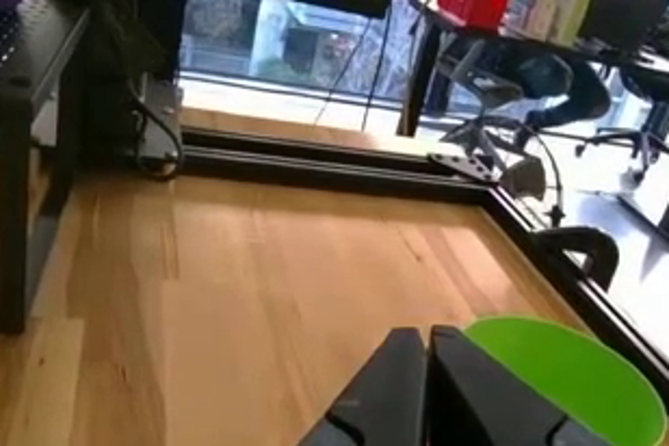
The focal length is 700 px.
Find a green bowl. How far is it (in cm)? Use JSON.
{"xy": [574, 371], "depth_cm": 42.8}
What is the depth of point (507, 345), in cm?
42.9
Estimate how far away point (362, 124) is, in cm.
331.5
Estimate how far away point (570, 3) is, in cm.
232.4
